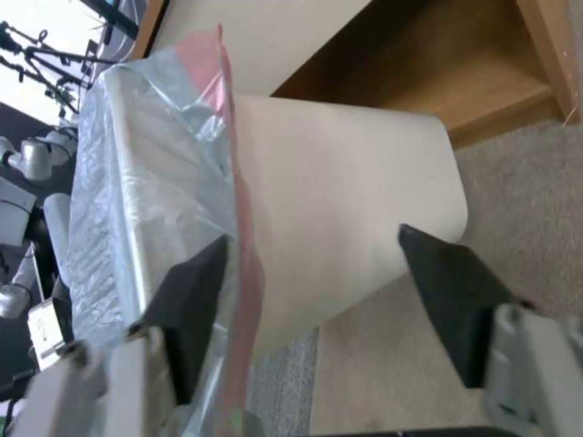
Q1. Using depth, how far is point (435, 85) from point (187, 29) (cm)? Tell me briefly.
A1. Approximately 36.9 centimetres.

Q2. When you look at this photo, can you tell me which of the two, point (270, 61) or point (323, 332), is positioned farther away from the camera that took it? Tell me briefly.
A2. That would be point (323, 332).

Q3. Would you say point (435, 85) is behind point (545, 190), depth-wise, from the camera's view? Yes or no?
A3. Yes

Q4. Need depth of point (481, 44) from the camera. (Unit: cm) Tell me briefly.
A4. Maybe 42.0 centimetres.

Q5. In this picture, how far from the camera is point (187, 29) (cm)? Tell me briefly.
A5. Estimated at 36.0 centimetres.

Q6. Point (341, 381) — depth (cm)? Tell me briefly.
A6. Estimated at 54.0 centimetres.

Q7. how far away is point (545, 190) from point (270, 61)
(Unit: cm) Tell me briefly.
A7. Looks like 37.6 centimetres.

